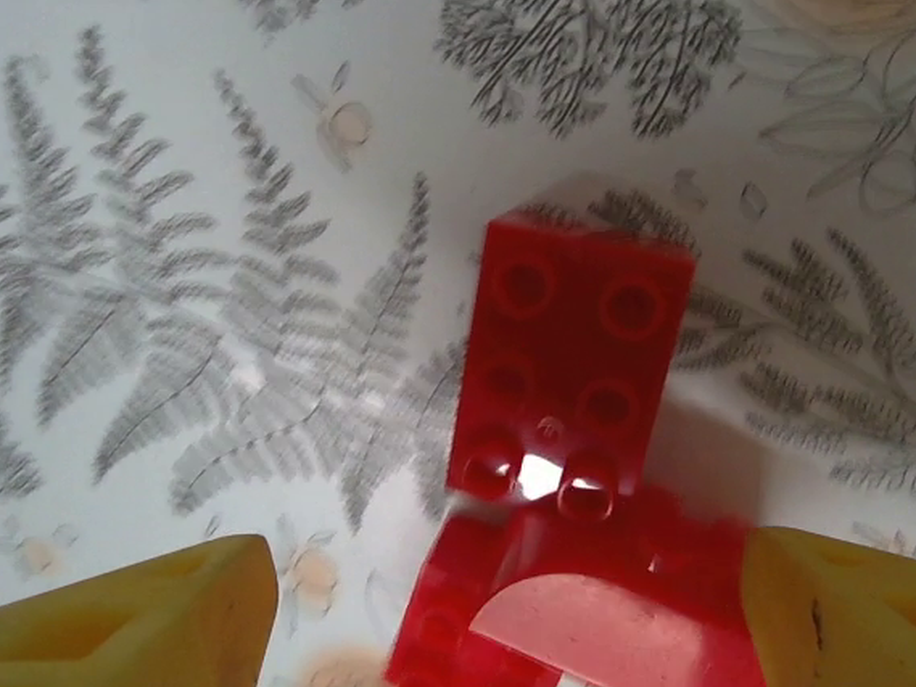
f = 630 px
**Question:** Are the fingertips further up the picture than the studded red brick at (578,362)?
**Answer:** No.

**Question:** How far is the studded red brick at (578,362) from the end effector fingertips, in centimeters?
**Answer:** I estimate 3.1cm.

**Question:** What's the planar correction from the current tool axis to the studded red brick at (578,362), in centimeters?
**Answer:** Move 1.1cm to the right and 2.5cm up.

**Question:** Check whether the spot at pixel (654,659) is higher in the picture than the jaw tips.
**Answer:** No.

